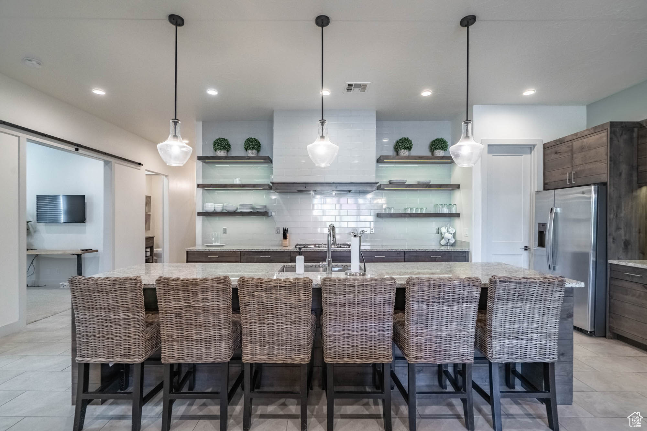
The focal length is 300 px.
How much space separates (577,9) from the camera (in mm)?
2166

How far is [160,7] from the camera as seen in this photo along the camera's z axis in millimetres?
2150

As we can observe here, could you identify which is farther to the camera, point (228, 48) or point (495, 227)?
point (495, 227)

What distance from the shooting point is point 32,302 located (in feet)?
14.9

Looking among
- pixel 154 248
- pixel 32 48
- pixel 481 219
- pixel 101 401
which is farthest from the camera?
pixel 154 248

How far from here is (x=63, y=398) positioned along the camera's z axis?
215cm

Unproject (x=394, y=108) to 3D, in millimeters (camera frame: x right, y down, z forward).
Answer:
(975, -1461, 4105)

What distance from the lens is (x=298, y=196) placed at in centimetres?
468

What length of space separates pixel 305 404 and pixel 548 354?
1.49 m

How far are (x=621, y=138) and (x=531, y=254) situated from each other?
63.3 inches

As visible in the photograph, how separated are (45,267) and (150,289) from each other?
5.23 meters

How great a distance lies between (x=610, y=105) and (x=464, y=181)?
5.93 feet

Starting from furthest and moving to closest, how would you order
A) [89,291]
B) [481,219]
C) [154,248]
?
[154,248]
[481,219]
[89,291]

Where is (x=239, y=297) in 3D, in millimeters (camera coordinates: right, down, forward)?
(-484, 473, 1731)

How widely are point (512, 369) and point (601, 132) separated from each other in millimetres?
2786

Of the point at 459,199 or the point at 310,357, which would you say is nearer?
the point at 310,357

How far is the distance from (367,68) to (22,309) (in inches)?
184

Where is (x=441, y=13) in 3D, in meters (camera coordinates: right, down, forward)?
(0.87, -1.49, 2.22)

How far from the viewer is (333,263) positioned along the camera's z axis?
9.45ft

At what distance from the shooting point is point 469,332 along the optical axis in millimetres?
1784

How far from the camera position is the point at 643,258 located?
3.19 m

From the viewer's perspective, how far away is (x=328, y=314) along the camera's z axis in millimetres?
1739

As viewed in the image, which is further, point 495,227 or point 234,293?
point 495,227
